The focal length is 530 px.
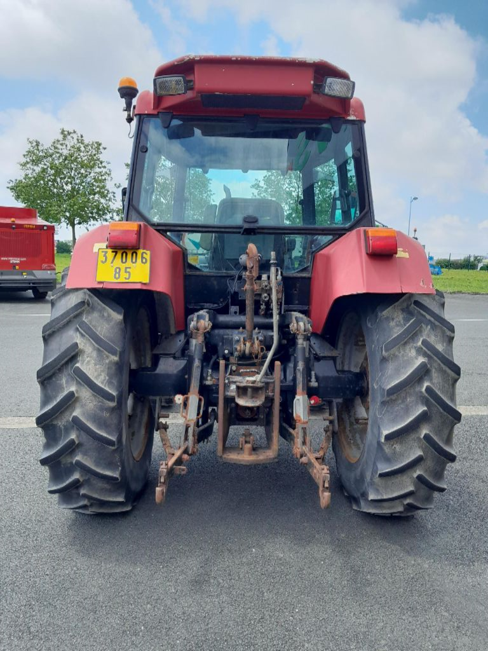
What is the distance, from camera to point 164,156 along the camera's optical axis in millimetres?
3455

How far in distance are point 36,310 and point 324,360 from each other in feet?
37.6

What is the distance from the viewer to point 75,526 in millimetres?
2912

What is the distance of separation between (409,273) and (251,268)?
2.68ft

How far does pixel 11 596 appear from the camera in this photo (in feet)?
7.59

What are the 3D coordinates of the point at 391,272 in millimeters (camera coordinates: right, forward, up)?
(738, 2668, 265)

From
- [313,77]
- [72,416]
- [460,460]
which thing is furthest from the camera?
[460,460]

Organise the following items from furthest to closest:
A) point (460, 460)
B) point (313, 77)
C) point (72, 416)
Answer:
1. point (460, 460)
2. point (313, 77)
3. point (72, 416)

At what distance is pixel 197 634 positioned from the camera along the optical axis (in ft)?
6.86

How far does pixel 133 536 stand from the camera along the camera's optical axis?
2.80 metres

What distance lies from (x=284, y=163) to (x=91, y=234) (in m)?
1.36

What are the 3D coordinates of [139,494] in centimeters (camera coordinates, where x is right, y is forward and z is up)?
(-62, 316, -100)

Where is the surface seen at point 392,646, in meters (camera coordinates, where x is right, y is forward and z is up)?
(0.57, 2.05, -1.23)

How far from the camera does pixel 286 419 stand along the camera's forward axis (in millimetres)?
3158

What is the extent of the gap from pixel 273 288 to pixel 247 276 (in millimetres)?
154

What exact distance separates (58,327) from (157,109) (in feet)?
5.06

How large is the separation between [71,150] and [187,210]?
2841cm

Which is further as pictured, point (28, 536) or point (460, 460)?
point (460, 460)

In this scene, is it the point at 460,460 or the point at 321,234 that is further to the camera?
the point at 460,460

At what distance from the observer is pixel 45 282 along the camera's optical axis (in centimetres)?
1499

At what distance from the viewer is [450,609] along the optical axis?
2.27 metres

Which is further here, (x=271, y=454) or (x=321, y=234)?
(x=321, y=234)

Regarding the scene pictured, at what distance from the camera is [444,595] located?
2369 millimetres
